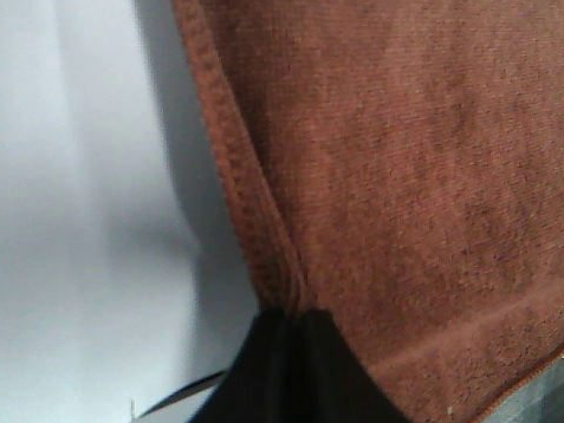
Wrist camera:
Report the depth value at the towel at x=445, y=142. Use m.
roughly 0.180 m
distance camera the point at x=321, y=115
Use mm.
roughly 146 mm
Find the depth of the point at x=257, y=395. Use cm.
roughly 8.5 cm
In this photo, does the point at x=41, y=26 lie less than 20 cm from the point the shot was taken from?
yep
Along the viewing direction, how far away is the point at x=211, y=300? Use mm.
roughly 151 mm
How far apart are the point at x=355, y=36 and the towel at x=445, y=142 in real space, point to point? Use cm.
roughly 4.9 cm
